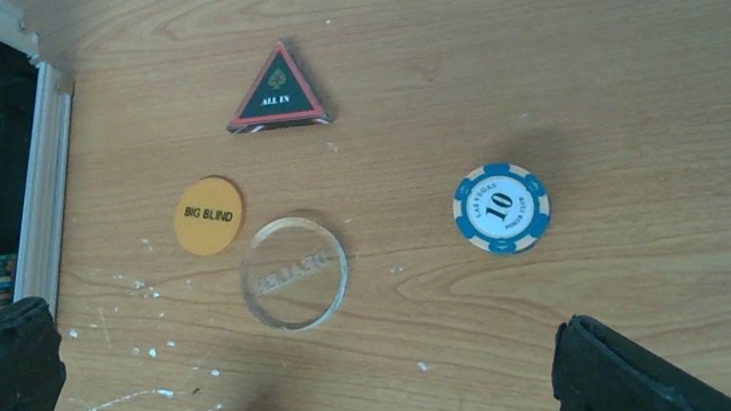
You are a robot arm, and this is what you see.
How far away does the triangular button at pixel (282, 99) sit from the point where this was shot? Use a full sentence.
In this image, the depth of the triangular button at pixel (282, 99) is roughly 322 millimetres.
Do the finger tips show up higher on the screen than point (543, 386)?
Yes.
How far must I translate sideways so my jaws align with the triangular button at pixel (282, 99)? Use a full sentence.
To line the gripper up with the triangular button at pixel (282, 99), it needs to move 18 millimetres to the left.
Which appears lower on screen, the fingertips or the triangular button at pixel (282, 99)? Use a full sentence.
In the picture, the fingertips appear lower than the triangular button at pixel (282, 99).
